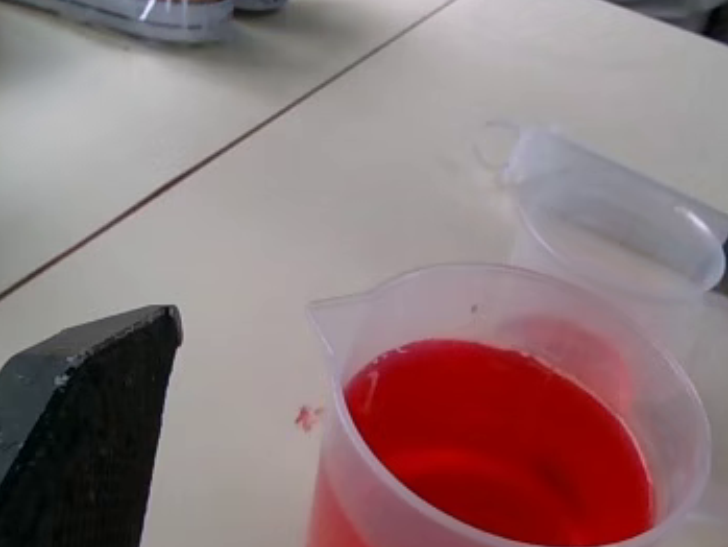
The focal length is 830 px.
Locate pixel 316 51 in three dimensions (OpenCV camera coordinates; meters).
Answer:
(-0.031, -0.146, 0.541)

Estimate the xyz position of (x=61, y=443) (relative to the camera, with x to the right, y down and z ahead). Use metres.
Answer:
(-0.025, 0.014, 0.069)

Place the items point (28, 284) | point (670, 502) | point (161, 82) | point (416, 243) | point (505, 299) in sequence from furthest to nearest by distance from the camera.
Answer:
point (161, 82)
point (416, 243)
point (28, 284)
point (505, 299)
point (670, 502)

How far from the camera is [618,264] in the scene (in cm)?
41.6

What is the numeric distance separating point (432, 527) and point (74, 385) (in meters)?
0.110

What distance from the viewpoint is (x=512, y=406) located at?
9.61 inches

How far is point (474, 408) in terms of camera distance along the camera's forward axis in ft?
0.808

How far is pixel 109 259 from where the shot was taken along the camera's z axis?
354 mm

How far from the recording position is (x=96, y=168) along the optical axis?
0.401 metres

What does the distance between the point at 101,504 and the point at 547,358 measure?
180 millimetres

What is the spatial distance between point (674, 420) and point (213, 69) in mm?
369

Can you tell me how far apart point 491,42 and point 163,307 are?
55.0 cm

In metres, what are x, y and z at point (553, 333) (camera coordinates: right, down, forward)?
(0.054, 0.017, 0.234)

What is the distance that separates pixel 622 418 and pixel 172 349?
15.8cm

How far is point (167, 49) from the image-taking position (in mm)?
504

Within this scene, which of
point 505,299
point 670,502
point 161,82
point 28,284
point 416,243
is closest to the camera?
point 670,502

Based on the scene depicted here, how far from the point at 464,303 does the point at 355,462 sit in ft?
0.232

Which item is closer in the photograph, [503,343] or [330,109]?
[503,343]

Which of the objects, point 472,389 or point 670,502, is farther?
point 472,389

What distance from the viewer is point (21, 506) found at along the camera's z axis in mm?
63

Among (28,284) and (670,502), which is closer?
(670,502)

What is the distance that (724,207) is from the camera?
481 mm

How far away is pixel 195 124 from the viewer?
1.471 feet
